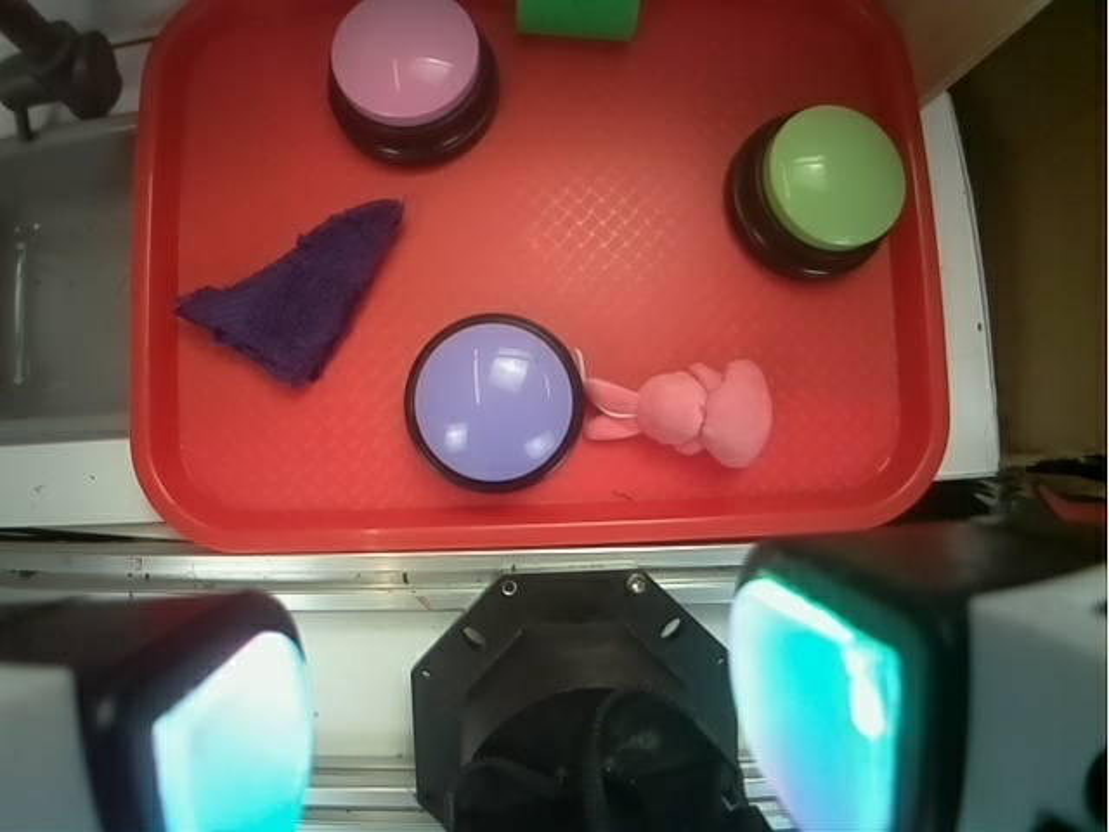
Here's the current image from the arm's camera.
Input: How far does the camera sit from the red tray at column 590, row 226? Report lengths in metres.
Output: 0.295 m
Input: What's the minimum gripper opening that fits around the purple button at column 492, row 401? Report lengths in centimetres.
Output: 8.3 cm
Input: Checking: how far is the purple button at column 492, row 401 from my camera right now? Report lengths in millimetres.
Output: 259 mm
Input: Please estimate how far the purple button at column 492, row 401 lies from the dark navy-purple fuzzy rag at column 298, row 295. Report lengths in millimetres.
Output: 112 mm
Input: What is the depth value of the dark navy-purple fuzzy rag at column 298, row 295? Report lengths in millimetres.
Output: 278 mm
